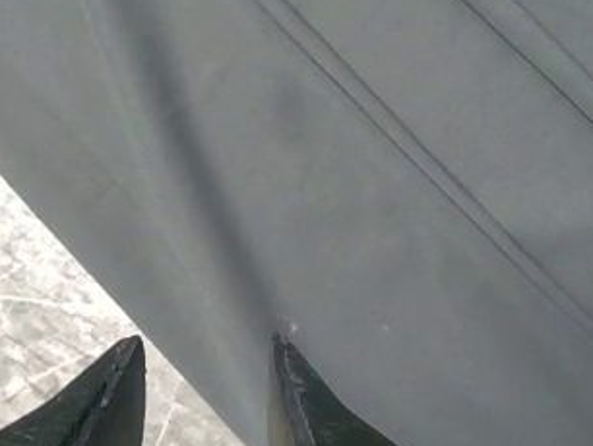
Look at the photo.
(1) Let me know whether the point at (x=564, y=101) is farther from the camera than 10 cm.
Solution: Yes
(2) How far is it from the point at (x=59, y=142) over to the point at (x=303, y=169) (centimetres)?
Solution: 9.3
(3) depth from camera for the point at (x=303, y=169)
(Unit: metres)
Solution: 0.263
